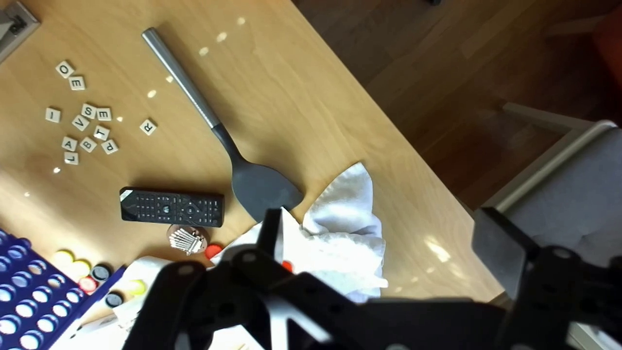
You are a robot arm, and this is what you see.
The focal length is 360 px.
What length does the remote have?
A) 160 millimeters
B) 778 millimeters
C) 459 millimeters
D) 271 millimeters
A
